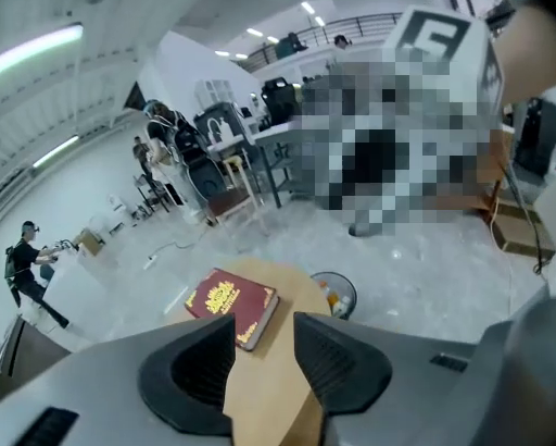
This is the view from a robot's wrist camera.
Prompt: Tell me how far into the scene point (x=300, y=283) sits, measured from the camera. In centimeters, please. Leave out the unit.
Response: 48.4

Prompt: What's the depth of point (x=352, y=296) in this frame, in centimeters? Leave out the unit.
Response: 61.0

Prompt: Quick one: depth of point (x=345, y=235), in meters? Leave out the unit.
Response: 1.236

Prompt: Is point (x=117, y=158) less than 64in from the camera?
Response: no

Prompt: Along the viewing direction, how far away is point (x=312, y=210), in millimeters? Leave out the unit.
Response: 1630

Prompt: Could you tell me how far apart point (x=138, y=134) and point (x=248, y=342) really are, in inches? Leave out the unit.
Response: 245.7

